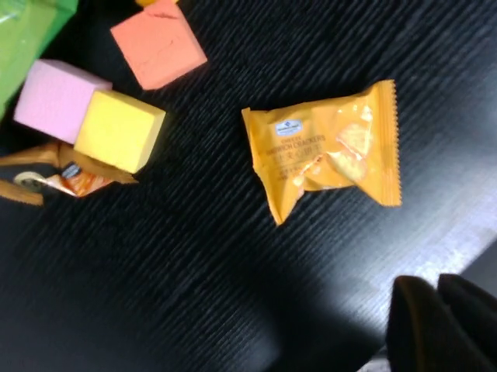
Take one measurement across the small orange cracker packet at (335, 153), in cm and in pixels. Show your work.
Physical size ≈ 8.1 cm
Edge pixels: (255, 170), (397, 141)
Apparent size = √((397 - 255)² + (170 - 141)²) = 145 px
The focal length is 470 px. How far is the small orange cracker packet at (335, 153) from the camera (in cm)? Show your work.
Distance = focal length × physical size / apparent size = 470 × 8.1 / 145 = 26.3 cm
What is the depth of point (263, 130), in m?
0.26
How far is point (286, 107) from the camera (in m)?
0.27
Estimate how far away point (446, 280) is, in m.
0.11
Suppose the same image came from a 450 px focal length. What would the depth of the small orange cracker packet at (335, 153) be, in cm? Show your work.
Distance = focal length × physical size / apparent size = 450 × 8.1 / 145 = 25.1 cm
